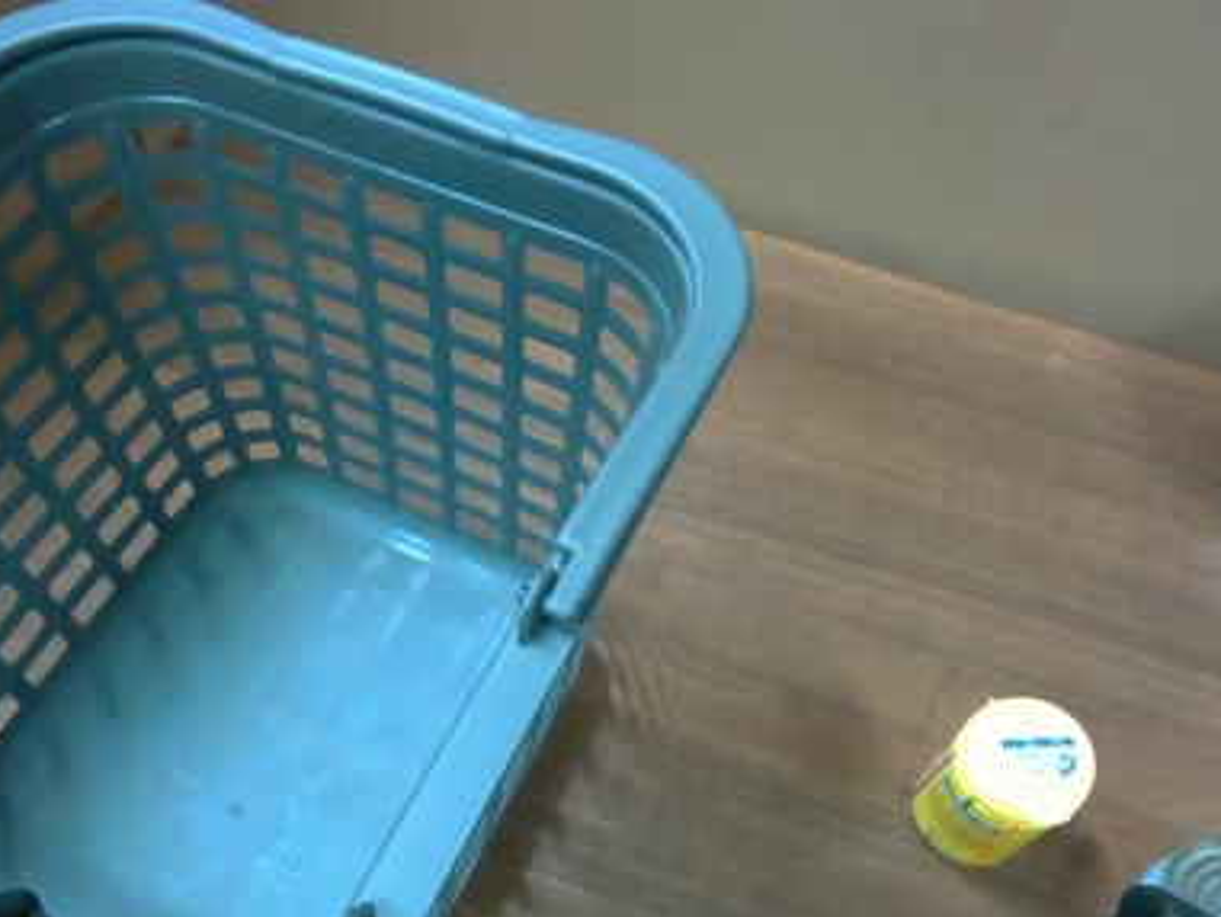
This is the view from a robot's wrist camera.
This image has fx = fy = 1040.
Query: Find the true width of the tin can seen at (1007, 780).
Result: Around 0.053 m.
